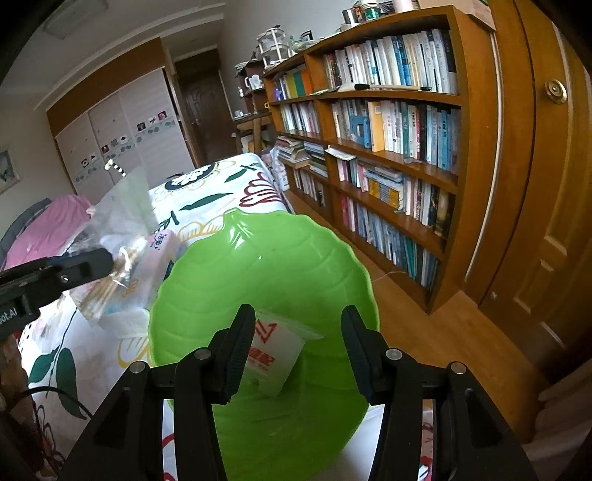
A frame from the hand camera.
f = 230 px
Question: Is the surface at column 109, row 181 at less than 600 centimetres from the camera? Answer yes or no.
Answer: Yes.

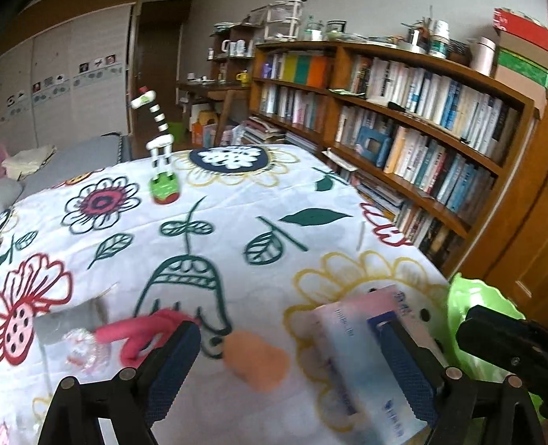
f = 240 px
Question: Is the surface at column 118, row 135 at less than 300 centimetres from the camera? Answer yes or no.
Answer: Yes.

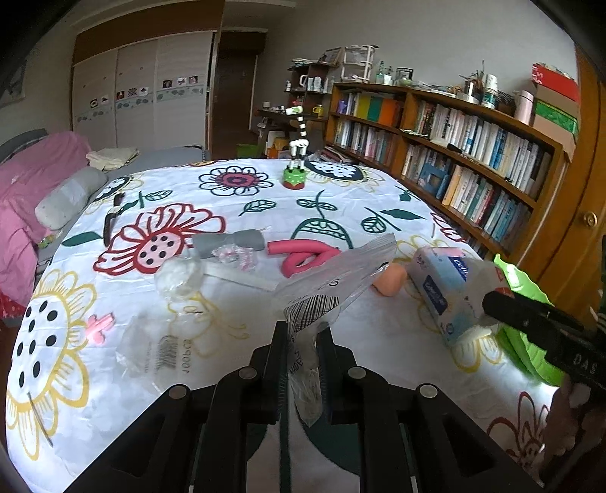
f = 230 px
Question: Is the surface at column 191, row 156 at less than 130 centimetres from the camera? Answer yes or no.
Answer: No.

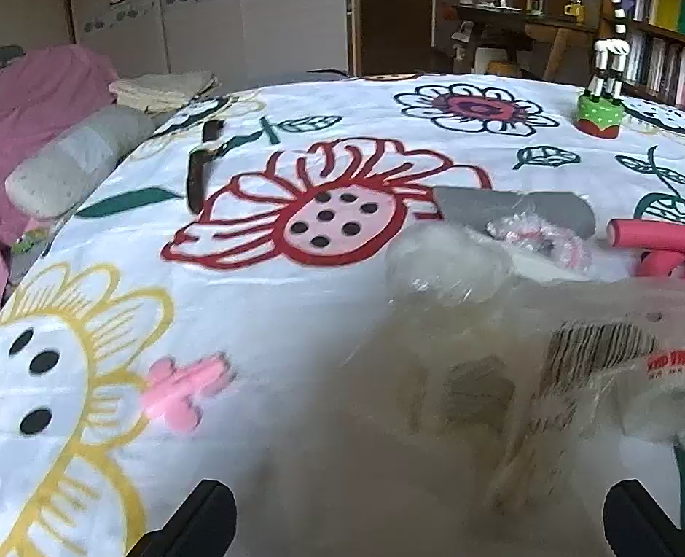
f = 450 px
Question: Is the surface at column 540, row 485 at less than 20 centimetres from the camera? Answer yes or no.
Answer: Yes.

